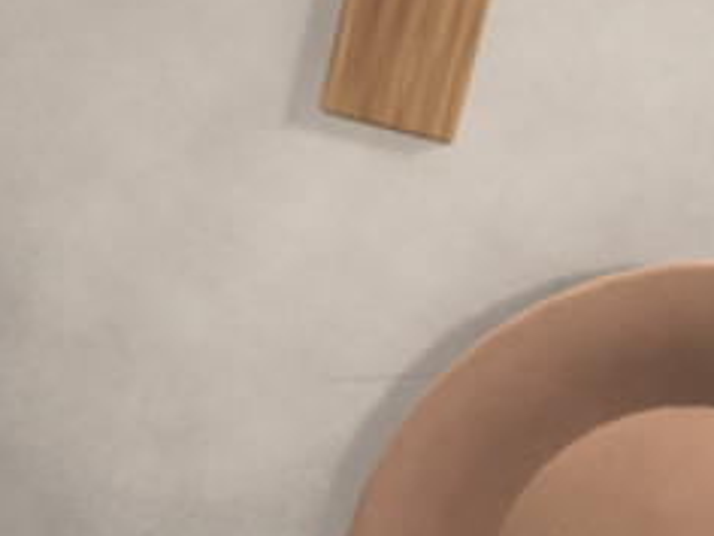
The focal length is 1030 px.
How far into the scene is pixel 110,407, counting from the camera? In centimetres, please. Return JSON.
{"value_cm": 26.4}
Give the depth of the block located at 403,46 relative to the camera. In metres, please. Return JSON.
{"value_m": 0.227}
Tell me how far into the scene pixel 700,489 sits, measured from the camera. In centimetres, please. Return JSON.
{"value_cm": 25.6}
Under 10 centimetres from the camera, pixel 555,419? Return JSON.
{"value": false}
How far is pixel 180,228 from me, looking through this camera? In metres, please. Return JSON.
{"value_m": 0.259}
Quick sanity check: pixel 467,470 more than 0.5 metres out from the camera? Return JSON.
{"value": false}
